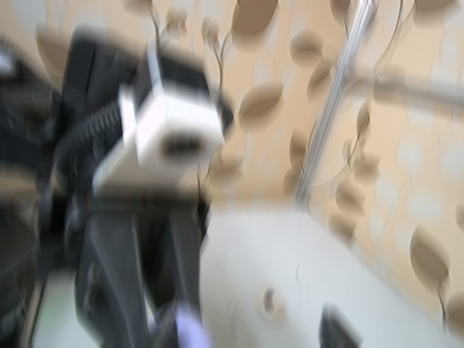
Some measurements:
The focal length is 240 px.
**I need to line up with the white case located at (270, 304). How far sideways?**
Right 0.040m

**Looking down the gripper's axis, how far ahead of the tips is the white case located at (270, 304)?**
0.235m

